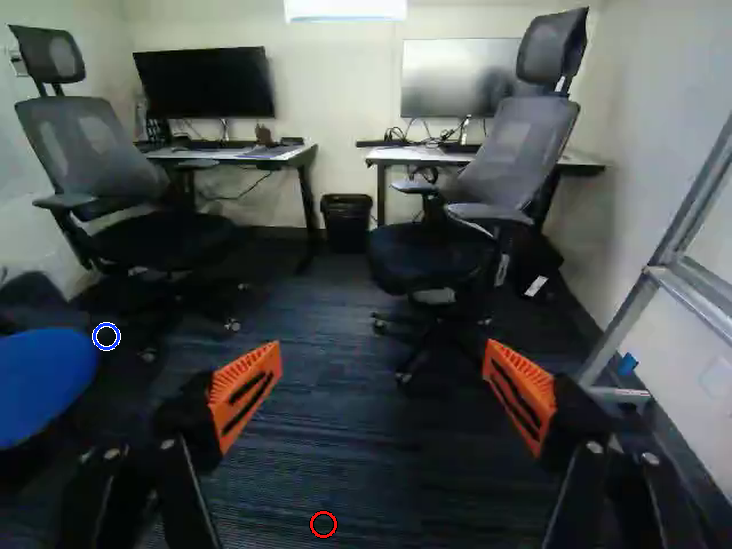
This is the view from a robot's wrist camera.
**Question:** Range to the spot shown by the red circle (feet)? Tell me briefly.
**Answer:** Depth: 2.6 feet.

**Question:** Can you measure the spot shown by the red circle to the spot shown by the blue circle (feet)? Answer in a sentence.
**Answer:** I get 4.8 feet.

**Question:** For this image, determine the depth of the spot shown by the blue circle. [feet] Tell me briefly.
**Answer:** Approximately 4.6 feet.

